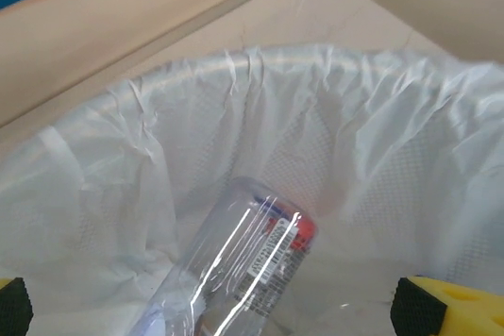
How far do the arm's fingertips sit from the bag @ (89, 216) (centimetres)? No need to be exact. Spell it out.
Seven centimetres.
